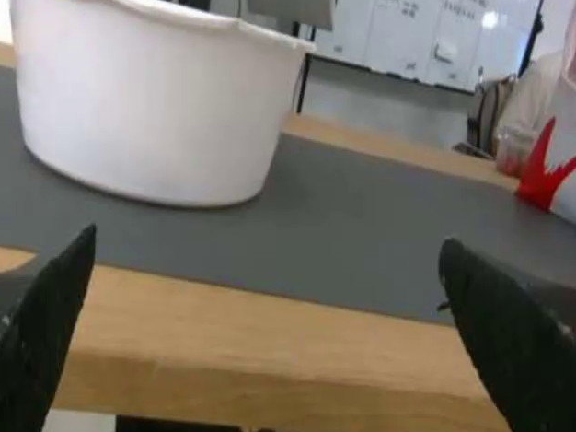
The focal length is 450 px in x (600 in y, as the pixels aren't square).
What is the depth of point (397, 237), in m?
0.362
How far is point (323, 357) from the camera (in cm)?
21.0
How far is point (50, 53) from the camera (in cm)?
26.0
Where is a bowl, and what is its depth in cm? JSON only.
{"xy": [150, 99], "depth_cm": 25.8}
